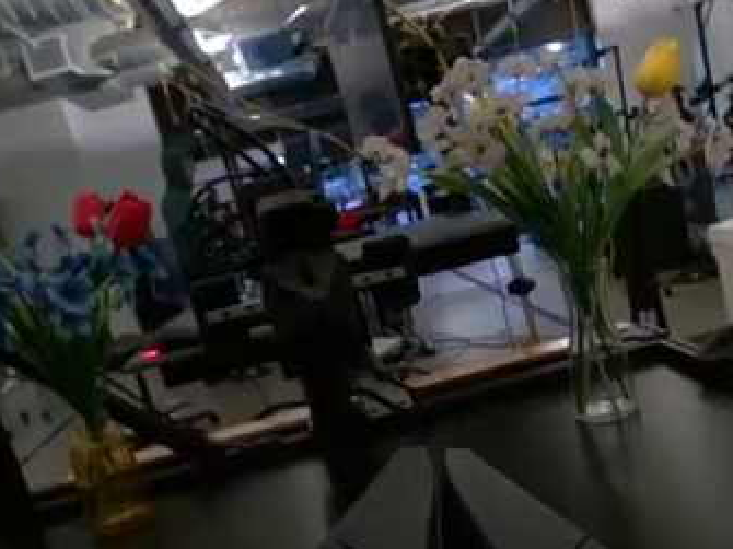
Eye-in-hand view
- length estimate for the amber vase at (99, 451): 10.0 centimeters
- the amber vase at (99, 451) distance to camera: 67.6 centimeters
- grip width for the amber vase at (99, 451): 6.0 centimeters
